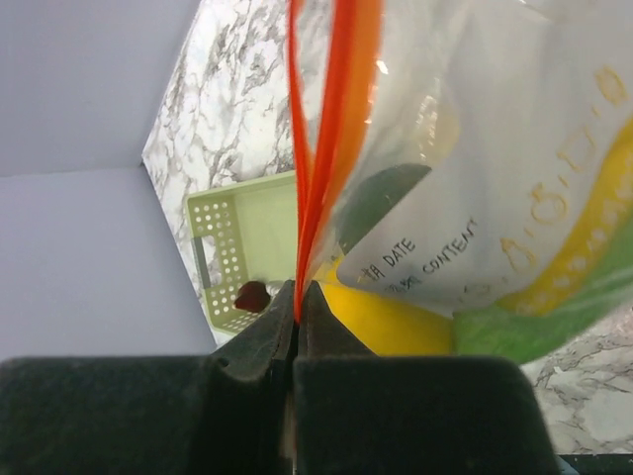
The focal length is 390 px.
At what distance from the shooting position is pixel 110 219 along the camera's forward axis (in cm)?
83.8

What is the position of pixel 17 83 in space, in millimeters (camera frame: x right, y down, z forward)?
(-461, -238, 586)

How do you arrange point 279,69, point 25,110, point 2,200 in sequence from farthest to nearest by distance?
point 2,200 > point 25,110 > point 279,69

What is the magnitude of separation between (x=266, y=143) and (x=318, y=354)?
1.635 ft

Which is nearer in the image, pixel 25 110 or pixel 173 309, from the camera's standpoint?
pixel 25 110

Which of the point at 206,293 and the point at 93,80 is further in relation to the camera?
the point at 93,80

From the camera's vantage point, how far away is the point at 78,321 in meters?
0.724

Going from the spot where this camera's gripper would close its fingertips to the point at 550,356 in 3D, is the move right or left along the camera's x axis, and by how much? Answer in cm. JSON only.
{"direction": "right", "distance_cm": 20.5}

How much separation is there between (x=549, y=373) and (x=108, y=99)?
78.3 centimetres

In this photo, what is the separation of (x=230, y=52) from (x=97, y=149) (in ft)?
1.404

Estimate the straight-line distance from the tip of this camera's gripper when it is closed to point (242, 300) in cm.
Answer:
45.1

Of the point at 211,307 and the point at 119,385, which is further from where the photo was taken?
the point at 211,307

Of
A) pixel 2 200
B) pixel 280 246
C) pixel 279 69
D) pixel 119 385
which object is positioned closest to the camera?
pixel 119 385

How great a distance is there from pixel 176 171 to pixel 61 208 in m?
0.260

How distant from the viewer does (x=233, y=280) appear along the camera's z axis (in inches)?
24.60

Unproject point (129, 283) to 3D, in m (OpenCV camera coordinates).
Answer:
(-0.395, 0.091, 0.803)

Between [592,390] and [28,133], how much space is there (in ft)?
2.906

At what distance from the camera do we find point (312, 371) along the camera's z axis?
0.033 metres

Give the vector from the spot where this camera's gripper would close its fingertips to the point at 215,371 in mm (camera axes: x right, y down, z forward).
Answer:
(-5, -6, -108)

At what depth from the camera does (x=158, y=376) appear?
0.033 m

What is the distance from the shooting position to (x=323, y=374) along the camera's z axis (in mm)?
33

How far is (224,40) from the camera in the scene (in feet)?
1.875

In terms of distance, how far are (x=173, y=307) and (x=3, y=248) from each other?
1.060 ft

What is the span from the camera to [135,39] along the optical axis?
610 millimetres

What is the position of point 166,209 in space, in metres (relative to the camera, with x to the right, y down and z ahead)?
(-0.329, -0.065, 0.837)

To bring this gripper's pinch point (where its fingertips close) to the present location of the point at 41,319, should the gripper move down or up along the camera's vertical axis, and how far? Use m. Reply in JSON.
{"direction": "down", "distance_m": 0.124}

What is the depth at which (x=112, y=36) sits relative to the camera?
586 millimetres
